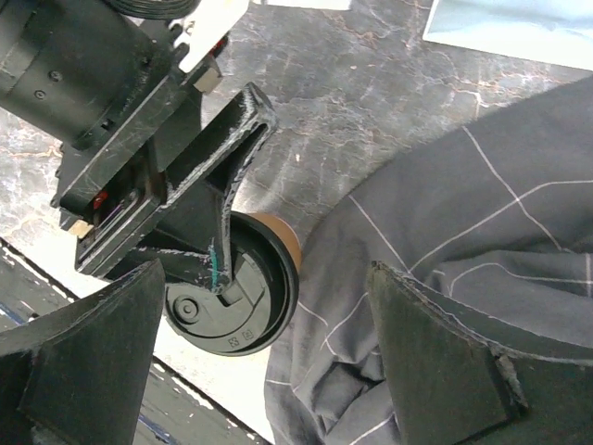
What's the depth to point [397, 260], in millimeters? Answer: 296 millimeters.
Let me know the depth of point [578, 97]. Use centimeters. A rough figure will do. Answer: 26 centimeters.
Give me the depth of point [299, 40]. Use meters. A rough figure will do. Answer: 0.29 meters.
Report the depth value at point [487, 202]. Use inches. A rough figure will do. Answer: 11 inches.
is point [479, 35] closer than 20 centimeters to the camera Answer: No.
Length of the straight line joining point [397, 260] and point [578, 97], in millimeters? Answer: 150 millimeters.
